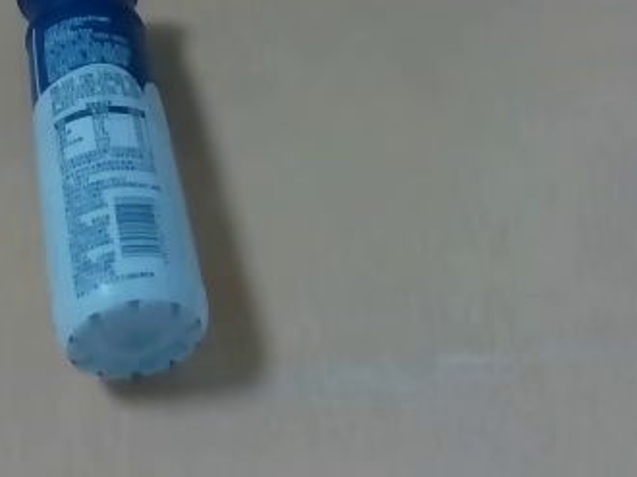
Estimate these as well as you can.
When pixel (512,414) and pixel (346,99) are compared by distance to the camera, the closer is pixel (512,414).
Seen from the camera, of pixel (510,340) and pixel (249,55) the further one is pixel (249,55).
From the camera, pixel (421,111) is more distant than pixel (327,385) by 0.08 meters.
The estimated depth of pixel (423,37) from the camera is 0.52 meters.
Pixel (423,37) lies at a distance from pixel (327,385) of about 0.18 meters.
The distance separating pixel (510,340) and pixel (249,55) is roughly 0.18 meters.
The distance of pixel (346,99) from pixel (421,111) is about 0.03 meters.
